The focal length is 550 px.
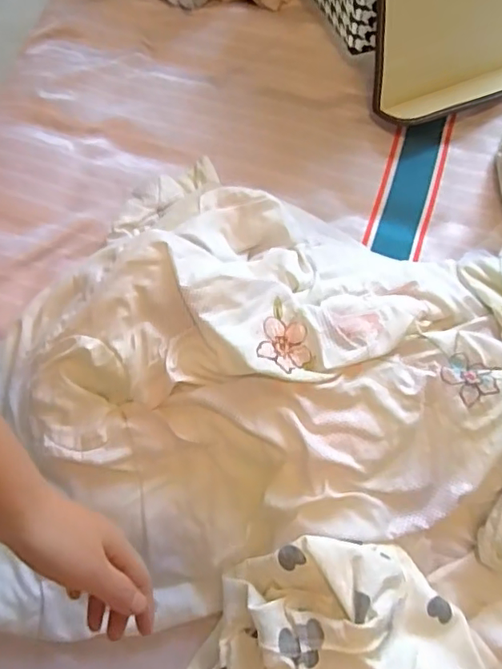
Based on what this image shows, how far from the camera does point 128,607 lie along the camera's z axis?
391mm

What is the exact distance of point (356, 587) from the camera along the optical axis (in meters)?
0.477

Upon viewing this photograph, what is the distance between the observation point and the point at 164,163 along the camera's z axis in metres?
0.661

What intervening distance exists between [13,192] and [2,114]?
0.397 ft

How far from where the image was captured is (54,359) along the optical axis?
0.540 meters

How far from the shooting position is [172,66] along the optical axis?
2.287 ft

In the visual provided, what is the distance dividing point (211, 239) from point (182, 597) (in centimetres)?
34.2

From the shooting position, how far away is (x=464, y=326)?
55.7 centimetres

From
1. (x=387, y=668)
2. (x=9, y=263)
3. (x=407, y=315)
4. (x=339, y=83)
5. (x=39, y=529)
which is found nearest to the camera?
(x=39, y=529)

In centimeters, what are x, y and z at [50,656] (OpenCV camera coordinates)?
(-18.8, 29.4, 53.6)

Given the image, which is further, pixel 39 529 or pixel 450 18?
pixel 450 18

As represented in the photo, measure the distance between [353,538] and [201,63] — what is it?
58.7 cm

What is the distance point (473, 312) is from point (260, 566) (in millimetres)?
314

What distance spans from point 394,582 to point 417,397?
15.3 cm

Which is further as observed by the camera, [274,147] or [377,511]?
[274,147]

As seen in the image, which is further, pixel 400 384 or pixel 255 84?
pixel 255 84

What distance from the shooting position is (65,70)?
683 millimetres

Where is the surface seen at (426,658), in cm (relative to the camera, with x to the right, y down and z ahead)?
(14.1, 26.1, 50.0)

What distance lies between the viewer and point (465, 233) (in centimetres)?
64.9

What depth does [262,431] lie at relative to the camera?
0.506m

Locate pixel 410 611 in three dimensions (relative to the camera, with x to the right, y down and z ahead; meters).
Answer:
(0.134, 0.232, 0.516)

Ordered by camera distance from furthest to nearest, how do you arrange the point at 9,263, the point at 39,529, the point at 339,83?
the point at 339,83
the point at 9,263
the point at 39,529

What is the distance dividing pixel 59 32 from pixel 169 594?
2.303 feet
